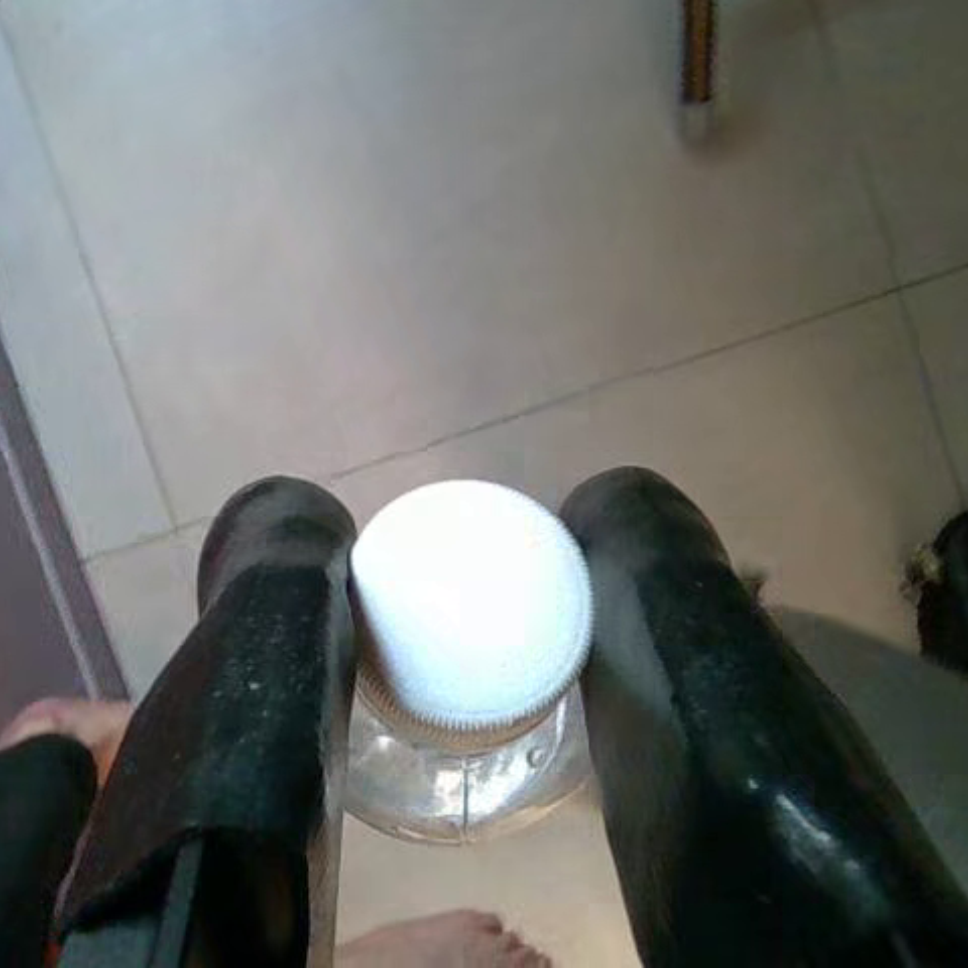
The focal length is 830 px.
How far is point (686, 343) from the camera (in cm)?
64.0
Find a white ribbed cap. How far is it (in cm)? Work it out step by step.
Position in the image: (472, 608)
Edges: (462, 480), (484, 735)
Apparent span = √((484 - 462)² + (735 - 480)²) = 256 px
Actual span ≈ 2.6 cm
Depth = focal length · actual span / apparent span = 830 · 2.6 / 256 = 8.4 cm
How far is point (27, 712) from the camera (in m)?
0.695
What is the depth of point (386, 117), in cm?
65.4
